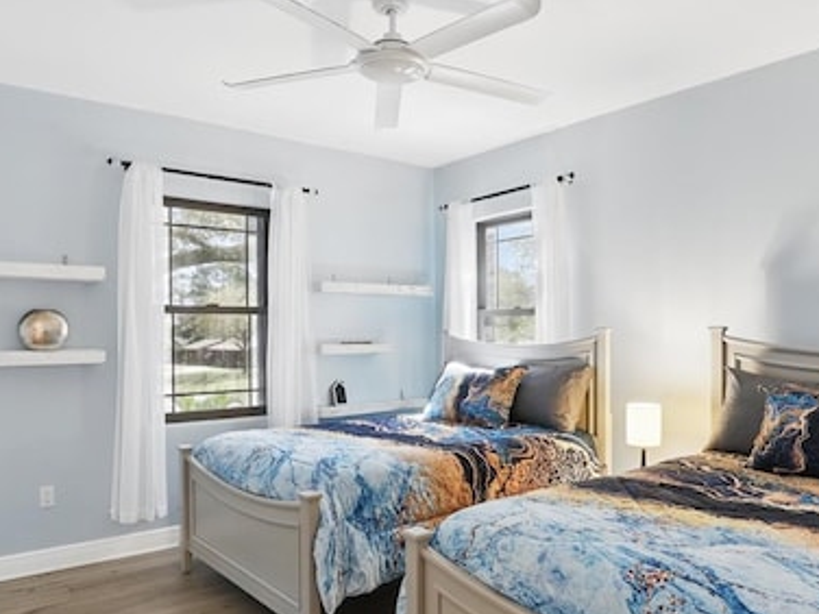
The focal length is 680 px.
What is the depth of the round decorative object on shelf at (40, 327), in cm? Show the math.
Edges: (16, 329), (69, 329)
Real span ≈ 28.7 cm
Apparent span = 69 − 16 = 53 px
Depth = focal length × real span / apparent span = 680 × 28.7 / 53 = 368.2 cm
